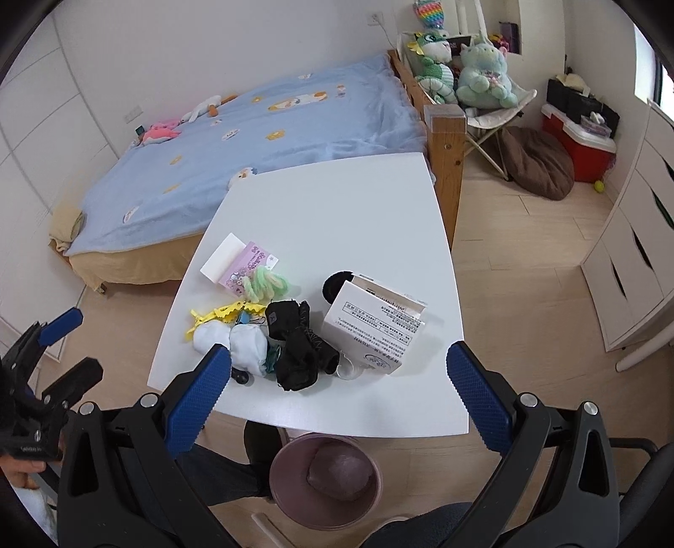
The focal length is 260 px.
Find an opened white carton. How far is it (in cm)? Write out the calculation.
Position in the image: (373, 327)
Endpoints: (331, 305), (412, 344)
Apparent size = √((412 − 331)² + (344 − 305)²) = 90 px
True size ≈ 6.3 cm
Depth = focal length × true size ÷ apparent size = 260 × 6.3 ÷ 90 = 18.2 cm
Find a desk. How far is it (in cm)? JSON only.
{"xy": [337, 202], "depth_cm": 33.5}
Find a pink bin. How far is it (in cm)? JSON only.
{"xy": [327, 481], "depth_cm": 46.6}
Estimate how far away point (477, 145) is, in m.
0.89
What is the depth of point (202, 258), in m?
0.34
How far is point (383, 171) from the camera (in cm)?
35.7
